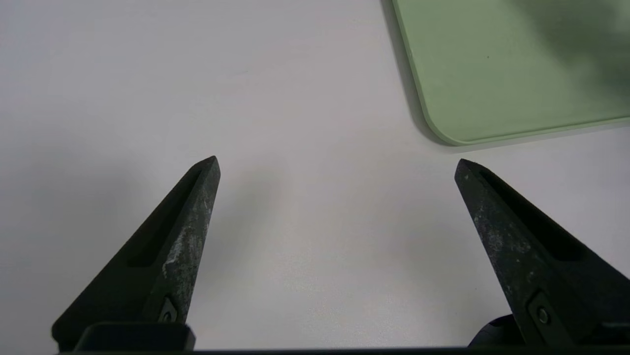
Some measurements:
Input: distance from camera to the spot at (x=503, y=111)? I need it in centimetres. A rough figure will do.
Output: 29
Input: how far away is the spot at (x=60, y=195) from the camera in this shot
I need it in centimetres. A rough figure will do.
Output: 22
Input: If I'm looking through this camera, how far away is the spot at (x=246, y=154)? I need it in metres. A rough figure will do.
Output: 0.25
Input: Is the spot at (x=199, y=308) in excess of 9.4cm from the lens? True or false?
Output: True.
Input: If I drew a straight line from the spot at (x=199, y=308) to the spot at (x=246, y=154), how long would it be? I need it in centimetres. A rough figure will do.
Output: 12
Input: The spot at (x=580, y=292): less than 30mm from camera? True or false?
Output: False.
